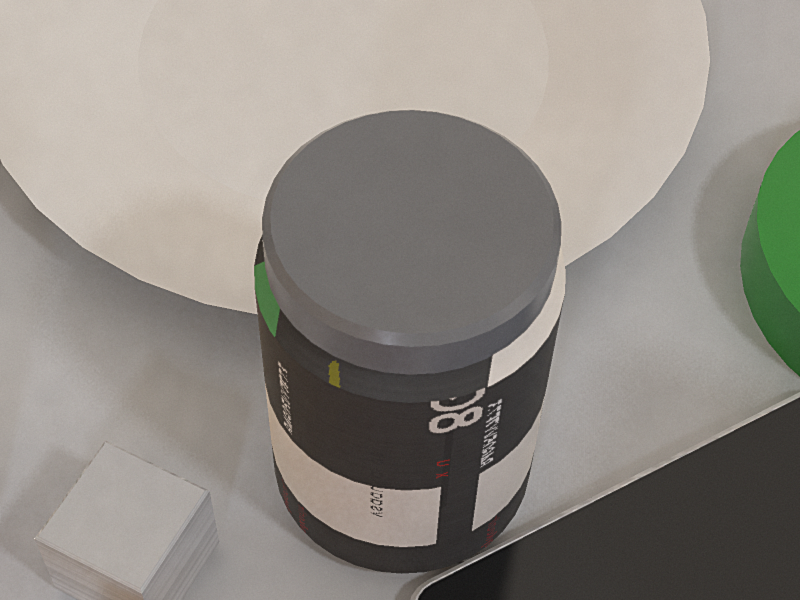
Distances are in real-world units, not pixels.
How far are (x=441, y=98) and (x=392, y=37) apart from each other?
3.3cm

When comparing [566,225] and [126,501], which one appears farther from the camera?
[566,225]

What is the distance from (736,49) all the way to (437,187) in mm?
227

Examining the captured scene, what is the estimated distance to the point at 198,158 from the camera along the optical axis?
47.6 cm

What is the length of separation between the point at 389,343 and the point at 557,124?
7.84 inches

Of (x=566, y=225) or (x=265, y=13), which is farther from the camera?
(x=265, y=13)

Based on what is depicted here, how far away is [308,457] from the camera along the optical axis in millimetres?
357

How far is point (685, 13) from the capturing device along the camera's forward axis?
1.637 ft

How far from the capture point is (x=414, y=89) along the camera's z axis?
49.6 cm

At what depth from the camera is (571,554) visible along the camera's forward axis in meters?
0.39

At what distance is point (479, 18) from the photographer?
51.6cm

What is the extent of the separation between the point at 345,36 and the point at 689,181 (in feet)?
0.43

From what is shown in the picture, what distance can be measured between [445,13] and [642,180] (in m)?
0.11

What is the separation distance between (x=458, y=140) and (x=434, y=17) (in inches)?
7.54

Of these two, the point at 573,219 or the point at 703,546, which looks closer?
the point at 703,546

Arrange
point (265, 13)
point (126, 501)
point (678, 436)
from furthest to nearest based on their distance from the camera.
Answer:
point (265, 13) > point (678, 436) > point (126, 501)

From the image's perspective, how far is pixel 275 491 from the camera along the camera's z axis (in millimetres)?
411

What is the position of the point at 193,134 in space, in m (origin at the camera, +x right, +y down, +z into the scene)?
(-0.069, -0.055, 0.482)

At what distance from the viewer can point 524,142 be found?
482 mm

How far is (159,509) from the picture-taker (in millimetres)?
372

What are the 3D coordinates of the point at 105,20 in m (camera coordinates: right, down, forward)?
(-0.103, -0.098, 0.506)

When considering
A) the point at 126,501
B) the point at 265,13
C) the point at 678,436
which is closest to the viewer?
the point at 126,501

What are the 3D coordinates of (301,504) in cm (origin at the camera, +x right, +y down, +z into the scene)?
(-2.6, 5.4, 38.4)
